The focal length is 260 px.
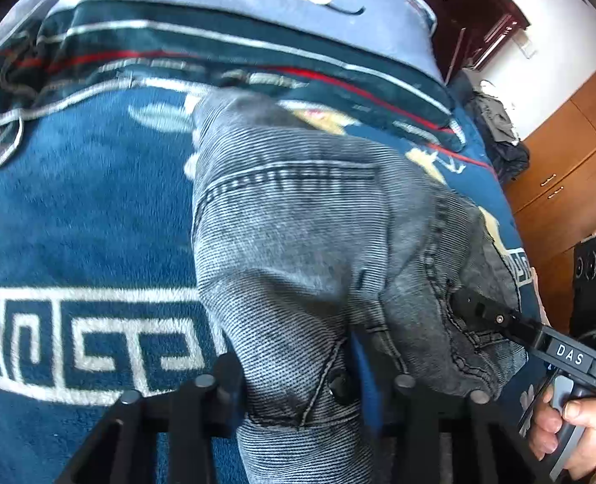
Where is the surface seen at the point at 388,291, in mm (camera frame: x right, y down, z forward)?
(45, 24, 122)

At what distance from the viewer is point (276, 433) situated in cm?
7.5

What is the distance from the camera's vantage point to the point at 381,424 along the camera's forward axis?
0.056m

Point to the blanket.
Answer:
[77,228]

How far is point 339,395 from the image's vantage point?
0.269ft

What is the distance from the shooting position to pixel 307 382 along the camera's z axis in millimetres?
81

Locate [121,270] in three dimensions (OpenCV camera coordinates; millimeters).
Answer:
(-100, 14, 121)

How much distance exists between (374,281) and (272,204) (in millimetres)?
61

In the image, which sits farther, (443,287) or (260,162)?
(443,287)

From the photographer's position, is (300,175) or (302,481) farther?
(300,175)

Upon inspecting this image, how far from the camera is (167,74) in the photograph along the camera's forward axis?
0.191 meters

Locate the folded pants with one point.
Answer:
(308,244)

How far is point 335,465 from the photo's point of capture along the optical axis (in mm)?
66

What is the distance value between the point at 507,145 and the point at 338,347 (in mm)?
834

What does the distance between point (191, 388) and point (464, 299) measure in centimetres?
15.2

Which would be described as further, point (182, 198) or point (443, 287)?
point (182, 198)

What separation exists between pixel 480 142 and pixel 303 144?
23.29 inches

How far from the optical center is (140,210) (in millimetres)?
144

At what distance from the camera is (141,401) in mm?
59
